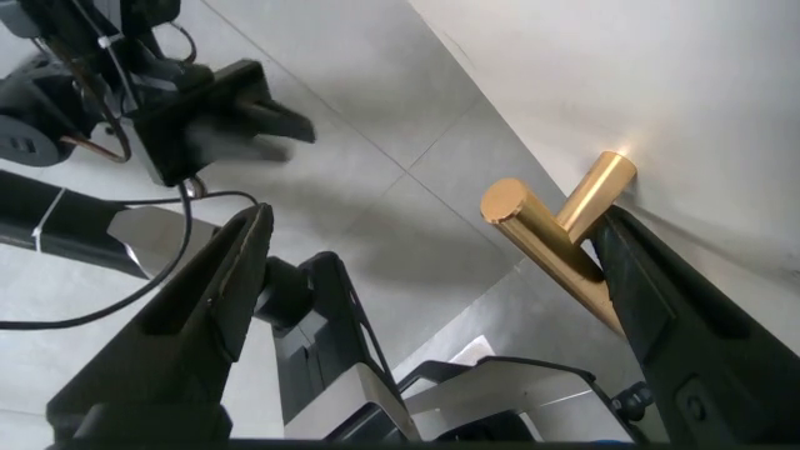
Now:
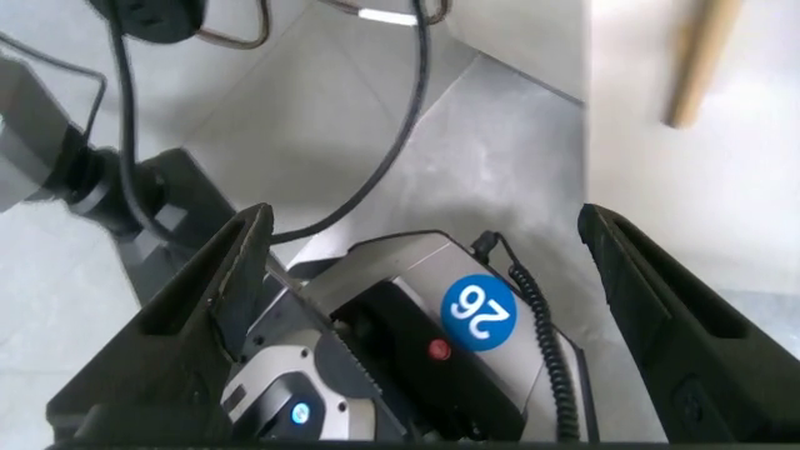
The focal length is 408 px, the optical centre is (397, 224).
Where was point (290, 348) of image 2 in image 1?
out of view
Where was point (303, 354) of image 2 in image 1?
out of view
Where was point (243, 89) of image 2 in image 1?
[341, 234]
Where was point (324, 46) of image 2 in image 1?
[419, 195]
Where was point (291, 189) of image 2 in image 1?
[389, 308]
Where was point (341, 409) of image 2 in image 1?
out of view
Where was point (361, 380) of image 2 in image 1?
out of view
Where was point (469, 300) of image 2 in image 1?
out of view
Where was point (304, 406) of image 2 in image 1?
out of view
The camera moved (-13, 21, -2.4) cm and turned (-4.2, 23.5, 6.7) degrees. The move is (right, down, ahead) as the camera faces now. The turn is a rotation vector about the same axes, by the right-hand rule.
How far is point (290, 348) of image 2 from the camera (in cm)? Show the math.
Match in image 1: out of view, so can't triangulate
Depth ≈ 36.3 cm
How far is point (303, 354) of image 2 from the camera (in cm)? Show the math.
Match in image 1: out of view, so can't triangulate
Depth ≈ 35.8 cm
